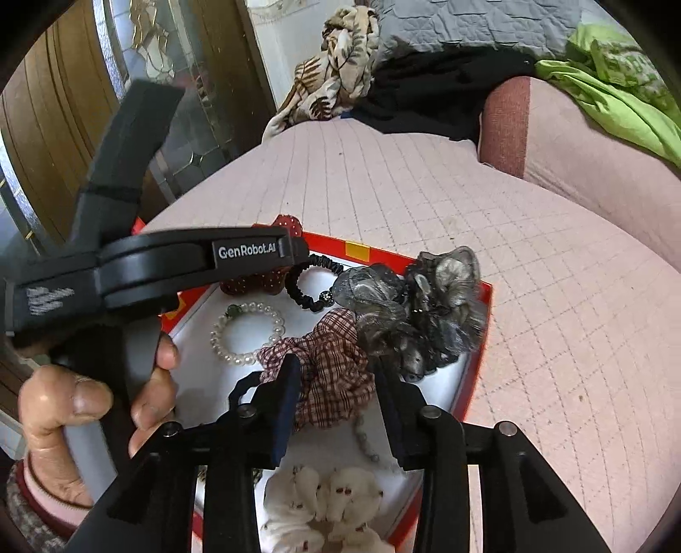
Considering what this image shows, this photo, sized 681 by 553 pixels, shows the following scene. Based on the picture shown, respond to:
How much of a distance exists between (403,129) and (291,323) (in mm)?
487

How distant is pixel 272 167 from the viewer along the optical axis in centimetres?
47.5

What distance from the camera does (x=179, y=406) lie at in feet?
0.586

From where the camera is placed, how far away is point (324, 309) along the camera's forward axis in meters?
0.224

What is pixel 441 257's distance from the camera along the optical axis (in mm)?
174

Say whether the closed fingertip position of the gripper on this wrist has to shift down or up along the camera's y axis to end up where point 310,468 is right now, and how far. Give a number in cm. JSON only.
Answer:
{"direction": "down", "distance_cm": 5.8}

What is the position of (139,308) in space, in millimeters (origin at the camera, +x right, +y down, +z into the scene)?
(-71, 5, 76)

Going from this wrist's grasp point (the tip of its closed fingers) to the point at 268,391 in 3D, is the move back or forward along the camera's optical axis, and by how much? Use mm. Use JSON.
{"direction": "back", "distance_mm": 42}

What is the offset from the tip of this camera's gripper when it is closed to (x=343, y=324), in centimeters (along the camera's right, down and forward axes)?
(0.3, -1.7, 3.4)

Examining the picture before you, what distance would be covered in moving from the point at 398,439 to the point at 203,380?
0.181 meters

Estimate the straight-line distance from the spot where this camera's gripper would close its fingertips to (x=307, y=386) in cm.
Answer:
2.7

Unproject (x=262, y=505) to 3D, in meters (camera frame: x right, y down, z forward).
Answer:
(-0.048, 0.140, 0.125)

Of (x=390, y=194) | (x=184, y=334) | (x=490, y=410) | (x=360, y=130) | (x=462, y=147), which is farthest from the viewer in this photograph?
(x=360, y=130)

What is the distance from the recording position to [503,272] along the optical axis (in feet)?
0.745

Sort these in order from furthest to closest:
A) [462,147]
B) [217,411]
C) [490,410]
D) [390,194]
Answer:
[462,147] → [390,194] → [217,411] → [490,410]

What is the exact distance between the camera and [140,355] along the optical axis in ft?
0.279

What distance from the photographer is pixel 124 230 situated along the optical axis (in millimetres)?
64

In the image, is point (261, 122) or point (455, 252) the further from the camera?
point (261, 122)

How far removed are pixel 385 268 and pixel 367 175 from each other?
25.9 cm

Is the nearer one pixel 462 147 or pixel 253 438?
pixel 253 438

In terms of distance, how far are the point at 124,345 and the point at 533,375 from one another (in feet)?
0.856

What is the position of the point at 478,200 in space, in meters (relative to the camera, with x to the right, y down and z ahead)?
(0.202, -0.133, 0.314)

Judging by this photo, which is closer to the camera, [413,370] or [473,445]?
[473,445]

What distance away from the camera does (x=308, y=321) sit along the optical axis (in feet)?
0.716

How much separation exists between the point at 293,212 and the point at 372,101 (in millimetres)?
441

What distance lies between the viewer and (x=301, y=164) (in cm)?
45.3

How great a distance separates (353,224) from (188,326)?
21.8cm
